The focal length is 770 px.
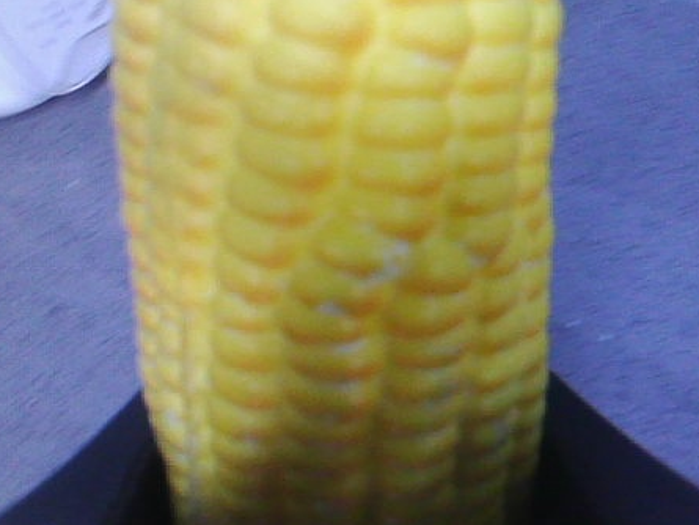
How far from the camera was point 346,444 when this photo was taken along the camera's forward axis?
3.51 inches

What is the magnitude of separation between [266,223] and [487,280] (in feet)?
0.081

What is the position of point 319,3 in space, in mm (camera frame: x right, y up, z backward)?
(-3, 24, -71)

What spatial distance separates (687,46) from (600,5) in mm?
57

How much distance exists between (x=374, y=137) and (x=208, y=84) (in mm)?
17

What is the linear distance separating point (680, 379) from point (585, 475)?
35.1cm

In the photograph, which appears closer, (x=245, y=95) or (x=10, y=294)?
(x=245, y=95)

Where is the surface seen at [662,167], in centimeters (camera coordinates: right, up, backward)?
(17.6, 5.4, -44.4)

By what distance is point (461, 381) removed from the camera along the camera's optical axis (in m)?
0.088

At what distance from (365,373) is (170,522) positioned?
36 millimetres

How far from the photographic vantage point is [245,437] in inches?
3.57

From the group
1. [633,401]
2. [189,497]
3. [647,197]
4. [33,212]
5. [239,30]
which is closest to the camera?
[239,30]

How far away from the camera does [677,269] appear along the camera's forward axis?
0.425 meters

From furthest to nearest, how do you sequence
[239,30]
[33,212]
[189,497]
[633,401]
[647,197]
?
[33,212] → [647,197] → [633,401] → [189,497] → [239,30]

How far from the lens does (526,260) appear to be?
86 mm

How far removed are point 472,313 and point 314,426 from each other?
0.021 m

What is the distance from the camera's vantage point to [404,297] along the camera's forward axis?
82 millimetres

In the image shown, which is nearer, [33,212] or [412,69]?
[412,69]

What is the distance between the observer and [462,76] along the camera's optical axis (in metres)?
0.076

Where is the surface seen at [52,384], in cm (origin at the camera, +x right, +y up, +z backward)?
(-16.6, -6.8, -44.2)

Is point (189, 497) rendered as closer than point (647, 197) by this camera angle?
Yes

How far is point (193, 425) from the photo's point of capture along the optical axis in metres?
0.093

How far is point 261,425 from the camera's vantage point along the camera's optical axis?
8.9cm
